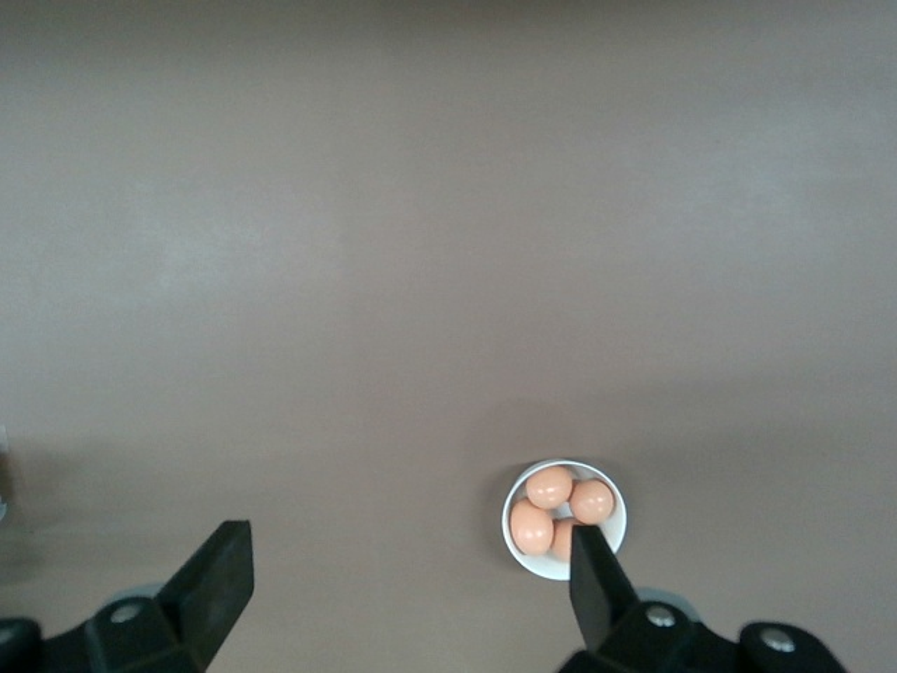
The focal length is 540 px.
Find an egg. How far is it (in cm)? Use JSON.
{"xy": [530, 522], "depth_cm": 51.6}
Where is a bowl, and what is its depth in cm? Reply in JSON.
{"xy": [547, 567], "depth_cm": 52.1}
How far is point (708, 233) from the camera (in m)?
0.536
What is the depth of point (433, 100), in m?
0.529
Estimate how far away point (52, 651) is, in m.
0.101
